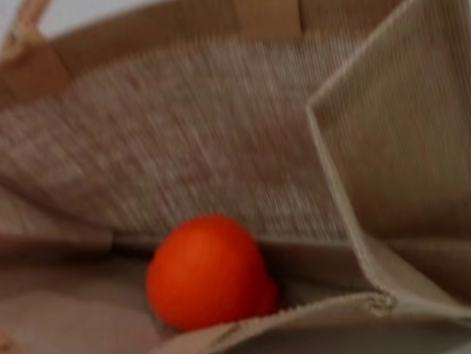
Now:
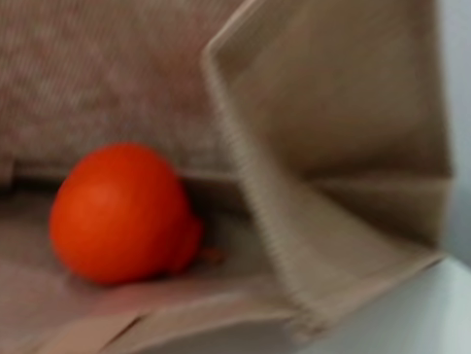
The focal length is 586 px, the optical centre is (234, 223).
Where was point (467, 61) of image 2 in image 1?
out of view
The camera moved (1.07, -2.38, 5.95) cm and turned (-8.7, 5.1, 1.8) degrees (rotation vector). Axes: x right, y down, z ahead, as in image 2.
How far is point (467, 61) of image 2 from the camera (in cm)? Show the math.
Match in image 1: out of view, so can't triangulate
Depth ~ 37.3 cm
